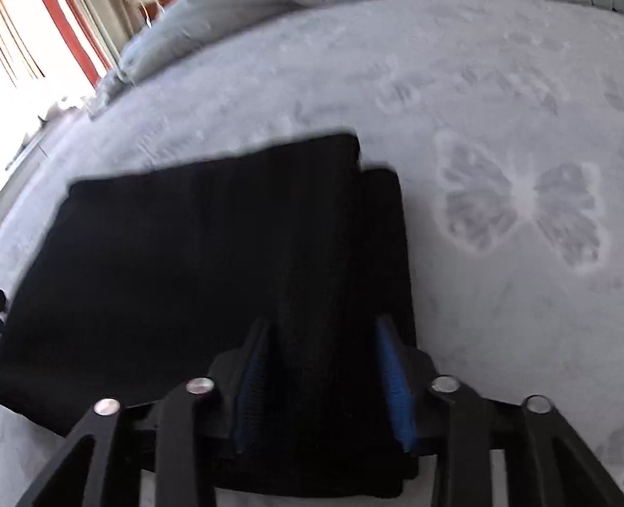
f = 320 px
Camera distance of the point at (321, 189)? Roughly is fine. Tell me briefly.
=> Roughly 0.15 m from the viewpoint.
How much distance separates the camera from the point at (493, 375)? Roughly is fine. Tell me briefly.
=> 0.12 m from the camera.
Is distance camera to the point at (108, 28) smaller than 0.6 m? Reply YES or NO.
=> NO
